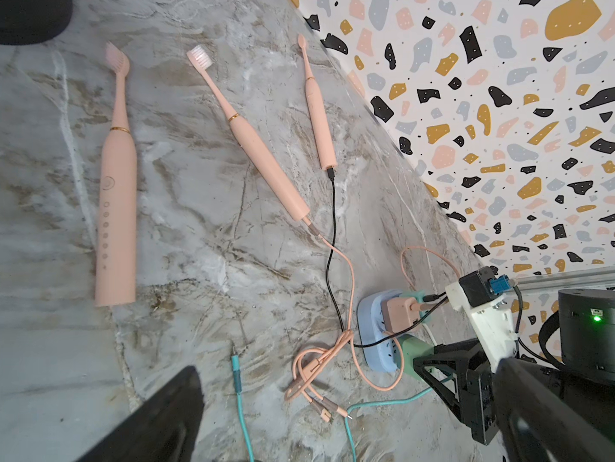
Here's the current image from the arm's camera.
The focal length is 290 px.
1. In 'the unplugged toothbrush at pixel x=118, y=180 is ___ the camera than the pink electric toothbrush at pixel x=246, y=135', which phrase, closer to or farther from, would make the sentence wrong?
farther from
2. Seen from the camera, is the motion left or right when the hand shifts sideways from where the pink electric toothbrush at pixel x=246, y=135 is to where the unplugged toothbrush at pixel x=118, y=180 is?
left
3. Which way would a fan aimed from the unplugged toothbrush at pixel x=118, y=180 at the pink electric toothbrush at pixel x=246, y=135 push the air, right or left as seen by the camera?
right
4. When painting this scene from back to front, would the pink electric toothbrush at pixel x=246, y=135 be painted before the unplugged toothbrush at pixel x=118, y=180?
yes
